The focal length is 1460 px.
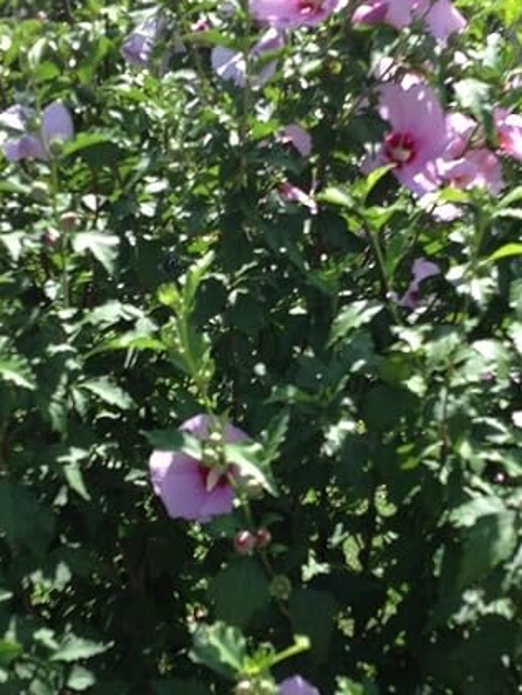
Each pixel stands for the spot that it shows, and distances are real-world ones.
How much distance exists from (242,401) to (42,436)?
0.26m

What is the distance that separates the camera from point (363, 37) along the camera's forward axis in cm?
193

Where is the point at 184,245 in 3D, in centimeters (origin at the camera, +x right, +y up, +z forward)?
(-10, 14, 201)

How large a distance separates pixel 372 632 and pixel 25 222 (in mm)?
728

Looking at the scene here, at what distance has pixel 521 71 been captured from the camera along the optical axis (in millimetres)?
2021

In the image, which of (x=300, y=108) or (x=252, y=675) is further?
(x=300, y=108)

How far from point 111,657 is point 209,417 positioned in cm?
51

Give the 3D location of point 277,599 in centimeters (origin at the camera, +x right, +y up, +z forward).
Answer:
(2, -31, 176)

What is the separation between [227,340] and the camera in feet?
6.28

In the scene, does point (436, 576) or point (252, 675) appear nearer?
point (252, 675)

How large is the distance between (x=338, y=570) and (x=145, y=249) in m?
0.49

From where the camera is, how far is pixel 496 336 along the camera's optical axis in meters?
1.90

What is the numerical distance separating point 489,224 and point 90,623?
0.79 metres

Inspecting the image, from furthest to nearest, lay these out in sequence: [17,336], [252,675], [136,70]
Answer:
[136,70] > [17,336] > [252,675]

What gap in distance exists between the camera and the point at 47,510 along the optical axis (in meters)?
1.73

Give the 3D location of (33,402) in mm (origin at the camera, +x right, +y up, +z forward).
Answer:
(-264, -65, 1714)

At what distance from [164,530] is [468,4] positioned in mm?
872

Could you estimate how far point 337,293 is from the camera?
1804 millimetres

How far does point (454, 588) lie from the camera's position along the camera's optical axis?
1.64 metres

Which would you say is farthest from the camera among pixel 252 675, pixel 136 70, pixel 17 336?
pixel 136 70

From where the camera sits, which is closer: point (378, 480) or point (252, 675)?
point (252, 675)

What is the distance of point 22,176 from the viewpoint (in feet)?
6.47

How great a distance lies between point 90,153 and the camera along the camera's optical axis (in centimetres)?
194
